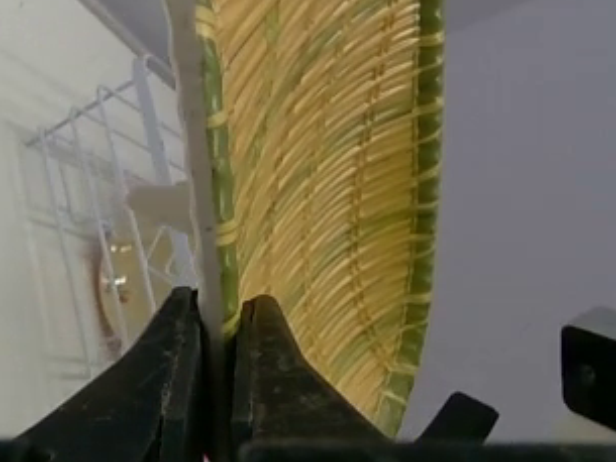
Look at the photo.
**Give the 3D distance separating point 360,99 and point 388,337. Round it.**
3 inches

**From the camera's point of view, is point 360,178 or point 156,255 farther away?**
Point 156,255

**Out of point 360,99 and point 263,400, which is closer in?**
Point 263,400

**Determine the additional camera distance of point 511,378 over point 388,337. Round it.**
24 inches

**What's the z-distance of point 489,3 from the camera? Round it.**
38 inches

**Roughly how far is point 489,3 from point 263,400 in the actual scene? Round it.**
37 inches

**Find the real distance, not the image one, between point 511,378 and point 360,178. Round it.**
27 inches

